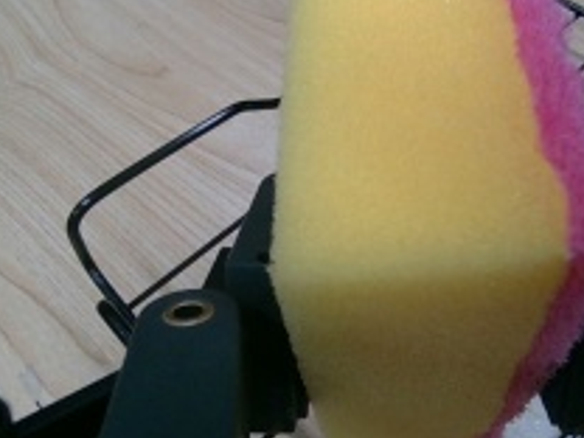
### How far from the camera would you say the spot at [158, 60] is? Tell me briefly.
The camera is 28.0 cm from the spot at [158, 60].

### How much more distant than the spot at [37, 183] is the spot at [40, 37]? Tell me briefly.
by 4.9 cm

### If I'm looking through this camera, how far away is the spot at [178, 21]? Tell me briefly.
It's roughly 29.4 cm from the lens.

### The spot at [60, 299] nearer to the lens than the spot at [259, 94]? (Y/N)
Y

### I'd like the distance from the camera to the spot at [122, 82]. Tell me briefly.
It's 27.5 cm away.

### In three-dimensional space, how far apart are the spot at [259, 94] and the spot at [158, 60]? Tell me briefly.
5.3 cm or so.

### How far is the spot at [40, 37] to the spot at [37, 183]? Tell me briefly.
It comes to 8.9 cm.

